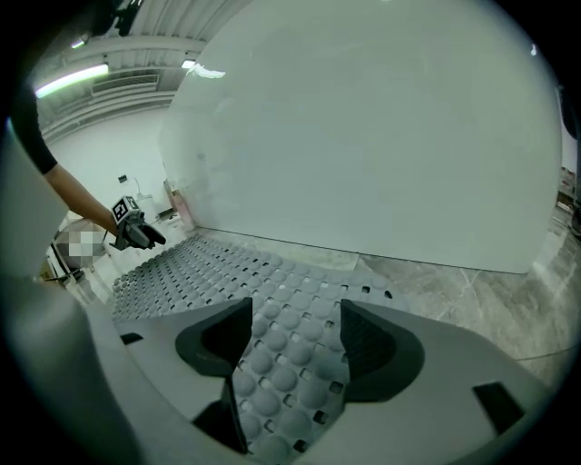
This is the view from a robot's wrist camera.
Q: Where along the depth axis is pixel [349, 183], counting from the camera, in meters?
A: 0.182 m
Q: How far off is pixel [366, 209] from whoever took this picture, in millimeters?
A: 185 mm
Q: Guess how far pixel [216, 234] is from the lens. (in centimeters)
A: 46.3 cm
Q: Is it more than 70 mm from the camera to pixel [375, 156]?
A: Yes
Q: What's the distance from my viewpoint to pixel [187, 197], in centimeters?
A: 50.6 cm
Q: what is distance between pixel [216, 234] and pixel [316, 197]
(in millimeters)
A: 402 mm
